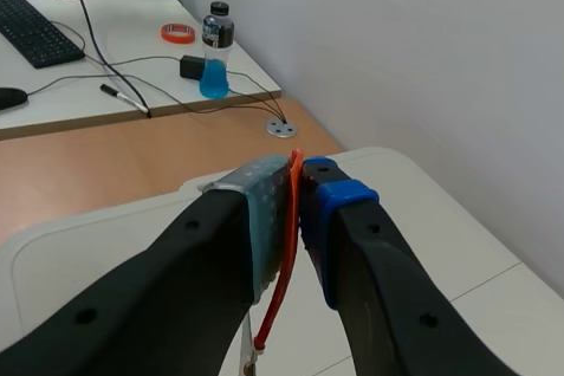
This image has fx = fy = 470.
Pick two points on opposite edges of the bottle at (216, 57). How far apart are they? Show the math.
Actual size: about 22.5 cm
Opposite edges: (215, 98), (219, 2)
Apparent size = sqrt((219 - 215)^2 + (98 - 2)^2) = 96 px
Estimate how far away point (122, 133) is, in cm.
94.5
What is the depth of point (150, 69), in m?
1.136
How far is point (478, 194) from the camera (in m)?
0.792
